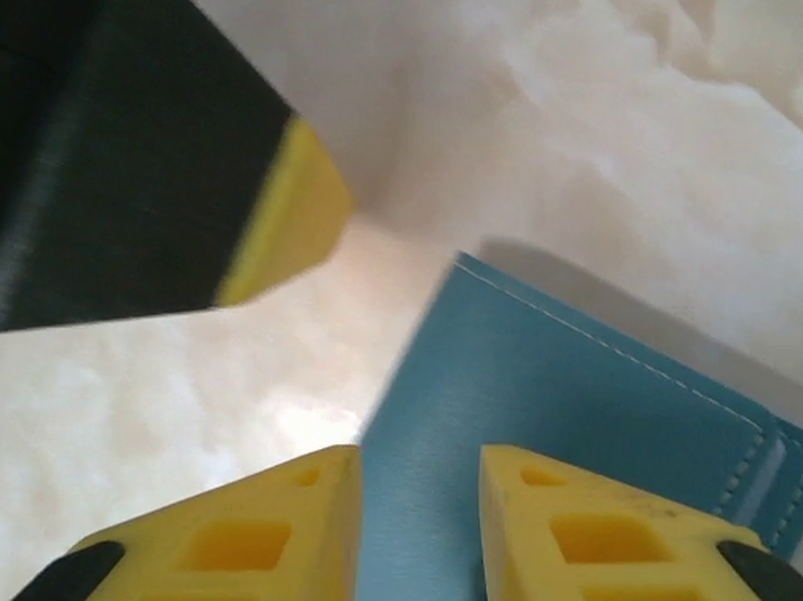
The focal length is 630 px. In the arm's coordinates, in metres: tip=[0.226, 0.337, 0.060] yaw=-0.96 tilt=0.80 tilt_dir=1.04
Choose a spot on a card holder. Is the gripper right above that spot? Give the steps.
Card holder: at (507, 366)
Spot straight below the gripper: (510, 452)
Error right in the image ≈ 0.004 m
Error up in the image ≈ 0.018 m
Image right, in the arm's axes = (cos(yaw), sin(yaw)) = (cos(-0.96), sin(-0.96)) = (0.574, -0.819)
Image up, in the arm's axes = (-sin(yaw), cos(yaw)) = (0.819, 0.574)
Move = error right * image right + error up * image up = 0.004 * (0.574, -0.819) + 0.018 * (0.819, 0.574) = (0.017, 0.007) m
Target = tip + move = (0.226, 0.337) + (0.017, 0.007) = (0.243, 0.344) m
Length of the move = sqrt(0.017^2 + 0.007^2) = 0.018 m
Lined up (within 0.02 m)? 0.018 < 0.02, so yes
